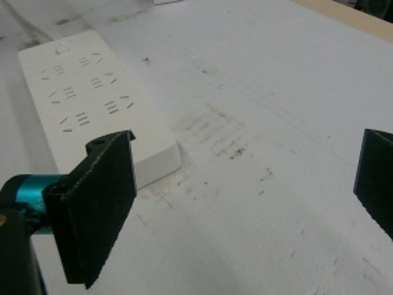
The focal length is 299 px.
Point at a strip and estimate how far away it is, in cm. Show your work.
Pixel: (92, 96)
Edges: (44, 133), (145, 95)
Size in pixels = √((145 - 44)² + (133 - 95)²) = 108 px
Real size ≈ 8.7 cm
Distance = focal length · real size / size in pixels = 299 · 8.7 / 108 = 24.1 cm
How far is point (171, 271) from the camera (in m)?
0.195
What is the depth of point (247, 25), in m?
0.400
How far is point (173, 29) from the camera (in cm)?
39.7
